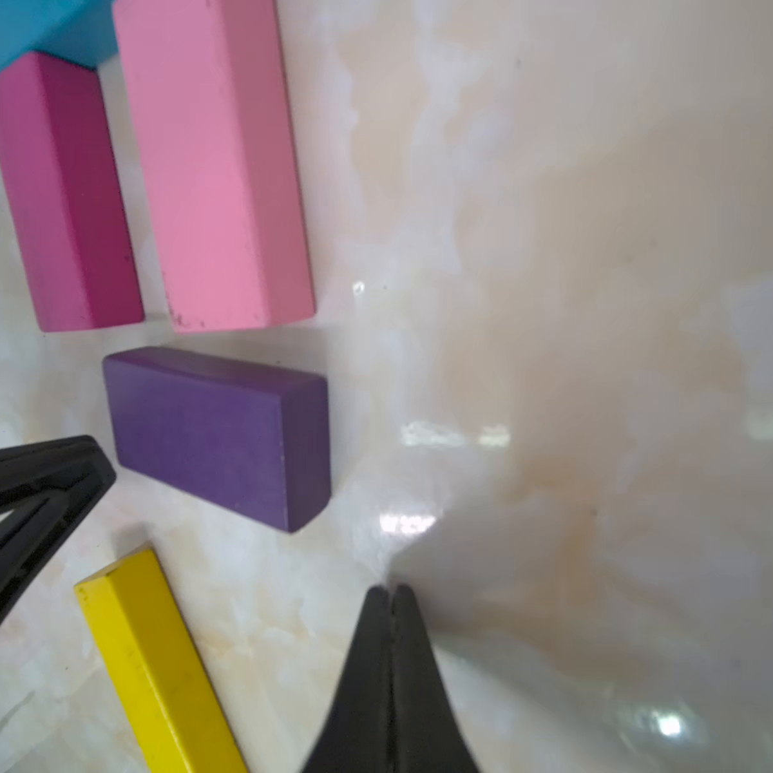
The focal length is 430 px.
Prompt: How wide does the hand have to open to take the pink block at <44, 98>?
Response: 1.2 in.

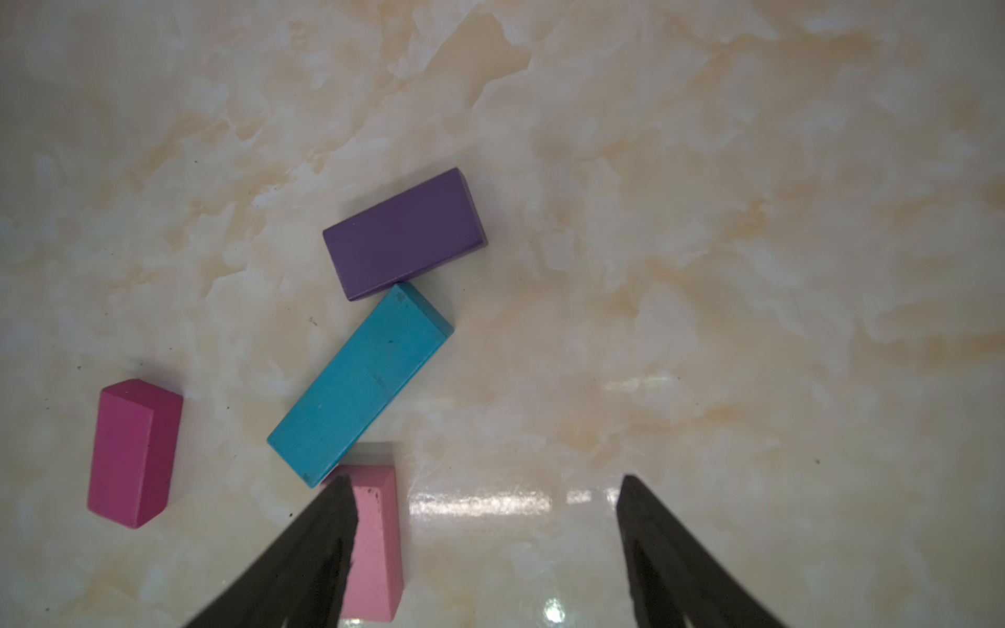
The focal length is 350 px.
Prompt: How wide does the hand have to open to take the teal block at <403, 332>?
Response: 1.1 in.

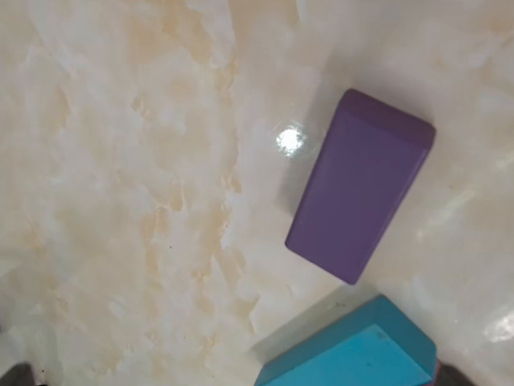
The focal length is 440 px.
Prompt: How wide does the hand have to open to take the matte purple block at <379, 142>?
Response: 1.1 in.

